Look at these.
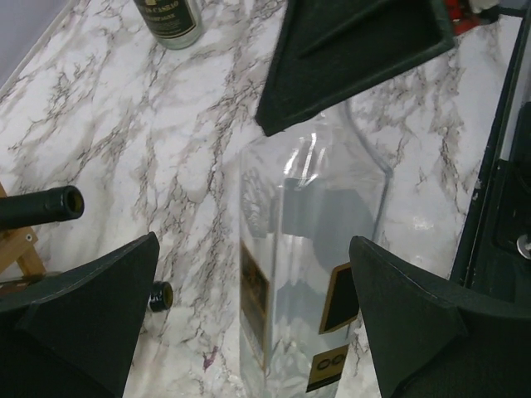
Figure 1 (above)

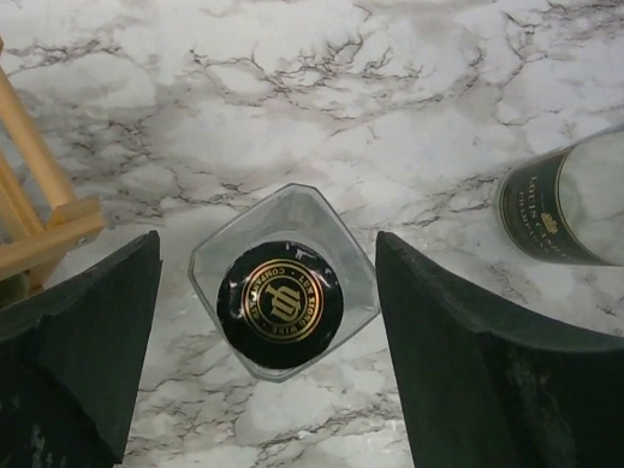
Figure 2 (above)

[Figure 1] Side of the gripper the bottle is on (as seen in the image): left
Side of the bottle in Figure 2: right.
